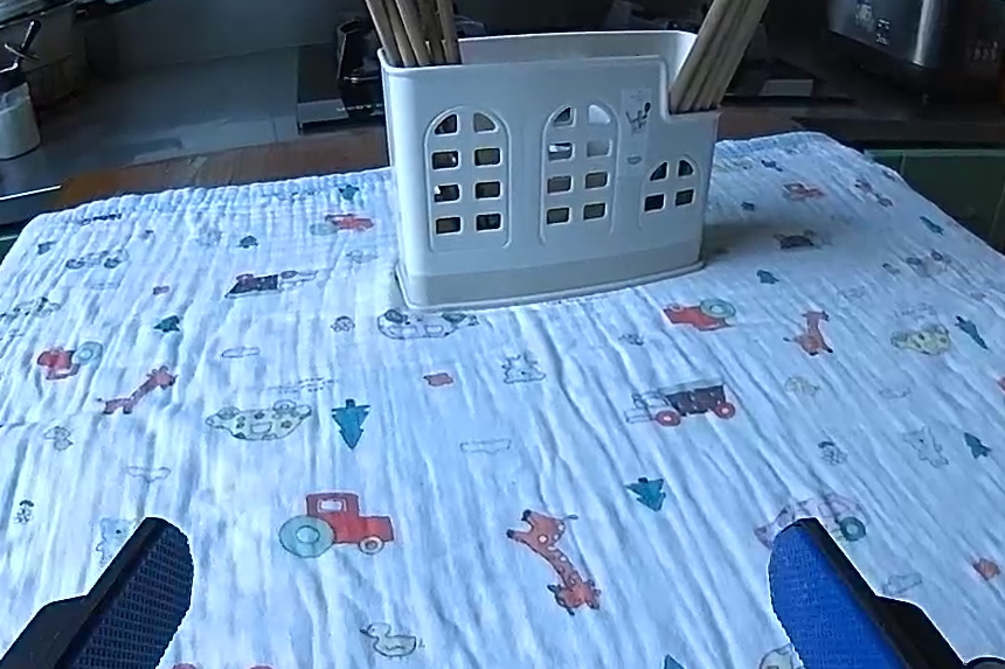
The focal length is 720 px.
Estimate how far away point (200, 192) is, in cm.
57.2
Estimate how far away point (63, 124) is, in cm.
82.6
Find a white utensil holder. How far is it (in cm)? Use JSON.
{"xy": [541, 160], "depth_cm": 37.7}
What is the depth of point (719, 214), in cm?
52.4
